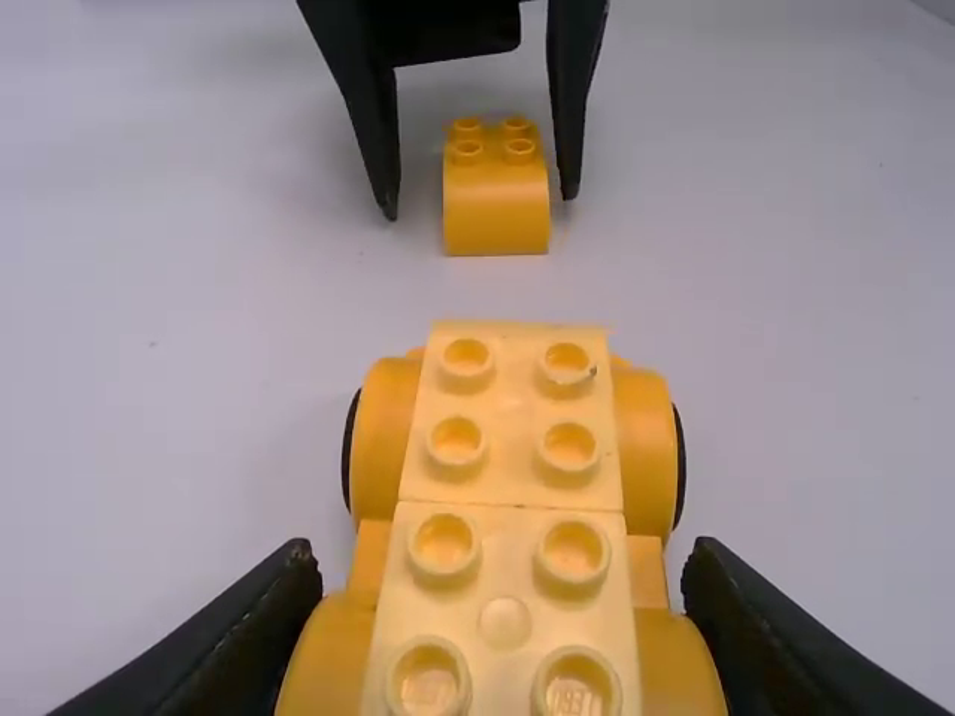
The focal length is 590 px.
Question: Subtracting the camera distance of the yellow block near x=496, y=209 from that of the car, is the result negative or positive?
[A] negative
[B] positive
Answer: A

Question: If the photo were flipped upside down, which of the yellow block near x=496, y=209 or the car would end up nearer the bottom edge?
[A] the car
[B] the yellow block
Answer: B

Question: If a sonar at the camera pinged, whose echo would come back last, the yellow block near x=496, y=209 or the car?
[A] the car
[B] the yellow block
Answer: B

